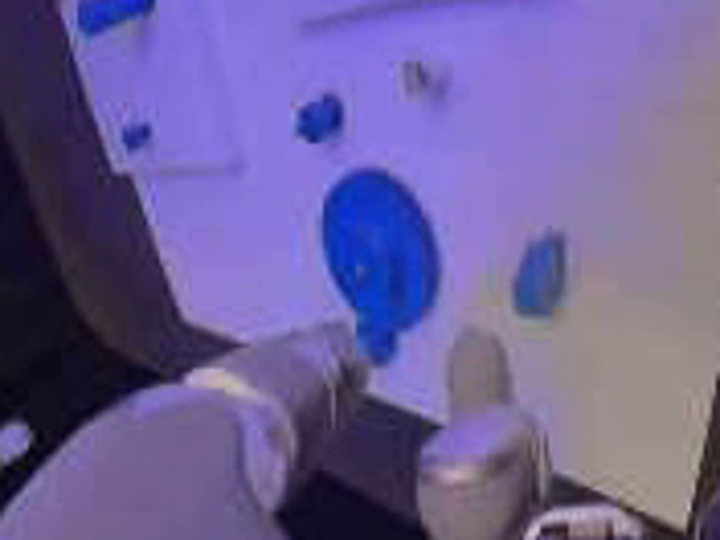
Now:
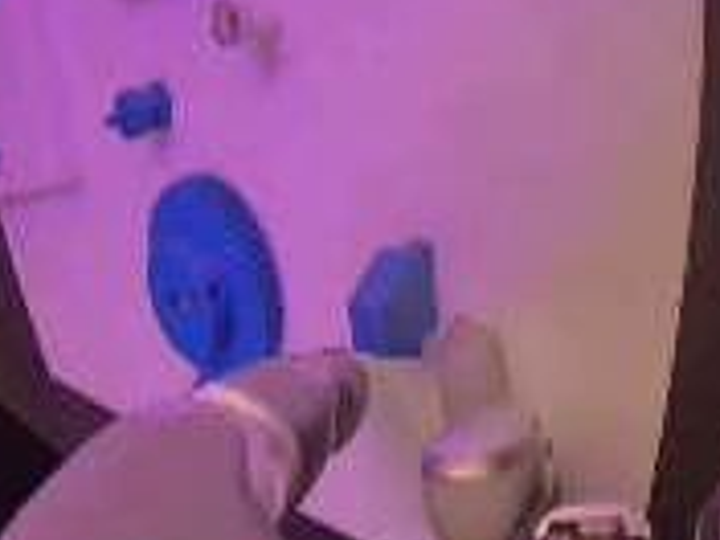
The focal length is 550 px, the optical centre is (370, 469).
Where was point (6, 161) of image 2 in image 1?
[161, 144]
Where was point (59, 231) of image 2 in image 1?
[215, 203]
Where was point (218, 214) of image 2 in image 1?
[390, 203]
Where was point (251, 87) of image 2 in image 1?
[425, 115]
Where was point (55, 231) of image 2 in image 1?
[210, 202]
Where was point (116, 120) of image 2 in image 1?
[303, 129]
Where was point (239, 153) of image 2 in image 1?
[410, 158]
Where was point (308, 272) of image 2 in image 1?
[466, 251]
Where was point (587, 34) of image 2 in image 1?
[677, 115]
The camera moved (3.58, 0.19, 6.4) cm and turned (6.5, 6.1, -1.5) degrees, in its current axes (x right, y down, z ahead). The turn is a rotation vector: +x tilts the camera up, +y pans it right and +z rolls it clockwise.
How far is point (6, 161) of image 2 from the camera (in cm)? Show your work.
In image 1: (161, 144)
Lens distortion: too large to triangulate
Depth: about 23.5 cm
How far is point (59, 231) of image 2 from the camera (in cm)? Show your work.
In image 1: (215, 203)
Lens distortion: too large to triangulate
Depth: about 25.4 cm
